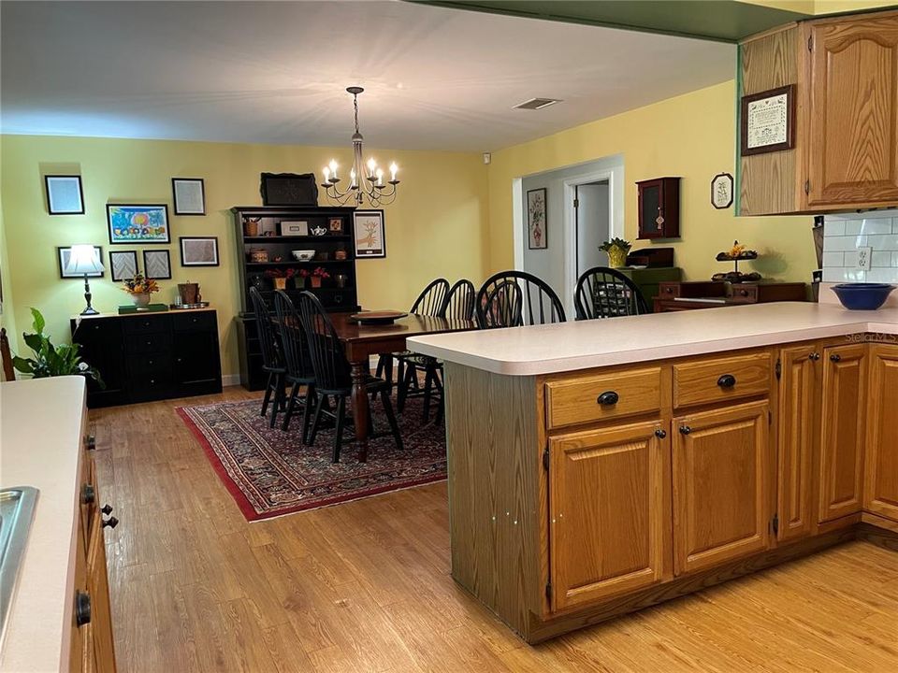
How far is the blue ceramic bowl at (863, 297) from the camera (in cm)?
279.3
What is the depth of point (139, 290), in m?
5.80
